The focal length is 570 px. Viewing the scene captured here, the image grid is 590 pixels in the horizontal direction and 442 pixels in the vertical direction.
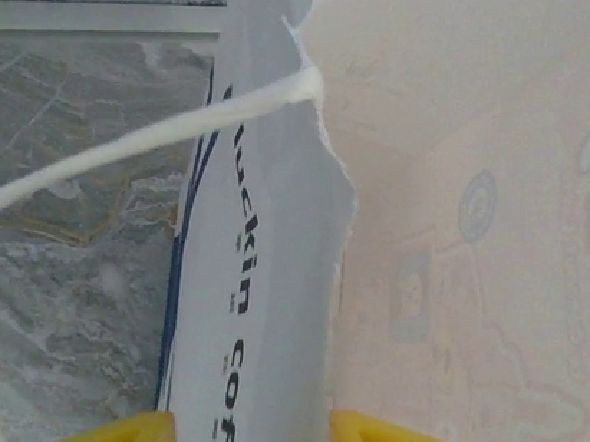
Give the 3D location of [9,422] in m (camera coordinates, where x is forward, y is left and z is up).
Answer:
(0.313, 0.168, -0.119)

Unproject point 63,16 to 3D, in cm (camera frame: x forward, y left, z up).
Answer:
(37.5, 15.9, 14.1)

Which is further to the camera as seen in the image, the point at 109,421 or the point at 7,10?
the point at 7,10

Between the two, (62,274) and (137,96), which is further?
(137,96)

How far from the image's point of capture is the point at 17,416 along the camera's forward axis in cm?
31.5

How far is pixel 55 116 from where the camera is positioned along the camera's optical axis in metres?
0.36

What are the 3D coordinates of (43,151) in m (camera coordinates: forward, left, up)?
(0.351, 0.163, 0.045)

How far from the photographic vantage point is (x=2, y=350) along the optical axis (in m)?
0.32

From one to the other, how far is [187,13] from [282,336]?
1.220 ft

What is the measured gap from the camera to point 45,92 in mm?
360

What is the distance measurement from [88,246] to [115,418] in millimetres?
108

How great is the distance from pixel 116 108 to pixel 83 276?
0.12m

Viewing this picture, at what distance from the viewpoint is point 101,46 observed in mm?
376

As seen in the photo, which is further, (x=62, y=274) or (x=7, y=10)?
(x=7, y=10)

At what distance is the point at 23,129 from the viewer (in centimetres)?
35.0

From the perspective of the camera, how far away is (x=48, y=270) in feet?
1.11

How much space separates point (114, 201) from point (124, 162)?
27mm

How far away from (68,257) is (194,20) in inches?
7.49

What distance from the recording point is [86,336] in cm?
33.6

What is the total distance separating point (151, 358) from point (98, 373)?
0.03 m

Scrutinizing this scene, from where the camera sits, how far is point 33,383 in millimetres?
321
